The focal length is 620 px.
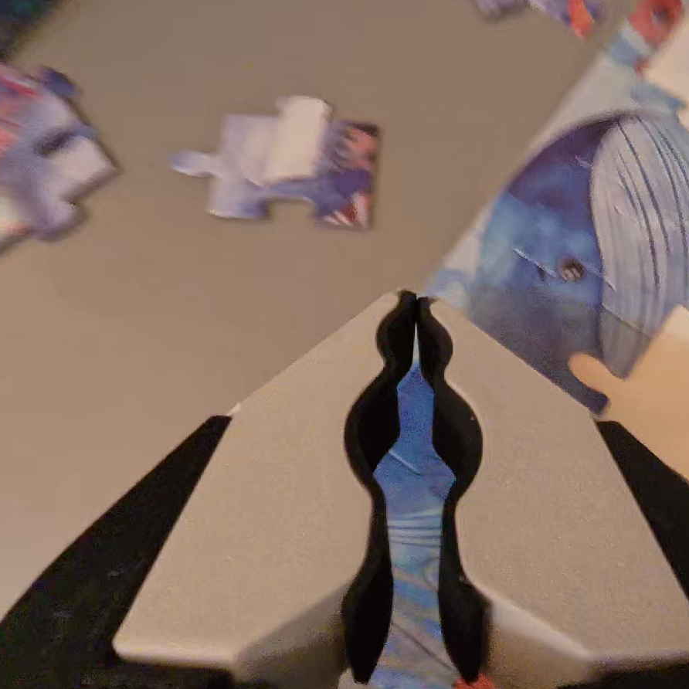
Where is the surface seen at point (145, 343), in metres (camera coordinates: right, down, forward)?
(-0.056, 0.000, 0.191)

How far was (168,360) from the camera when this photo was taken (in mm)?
188

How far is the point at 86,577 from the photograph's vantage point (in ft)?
0.248

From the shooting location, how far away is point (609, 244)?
0.173m

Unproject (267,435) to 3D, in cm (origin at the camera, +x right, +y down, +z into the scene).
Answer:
(-1.1, 1.4, 9.6)

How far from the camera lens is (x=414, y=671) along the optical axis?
0.506ft

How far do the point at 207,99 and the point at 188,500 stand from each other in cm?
15.9

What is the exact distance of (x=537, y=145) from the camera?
185 mm

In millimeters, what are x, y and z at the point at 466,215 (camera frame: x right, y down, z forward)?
(37, -38, 183)

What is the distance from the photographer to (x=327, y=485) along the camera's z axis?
0.279 ft

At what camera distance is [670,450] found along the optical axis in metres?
0.156

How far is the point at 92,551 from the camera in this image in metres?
0.079

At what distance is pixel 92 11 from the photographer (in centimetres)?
22.3
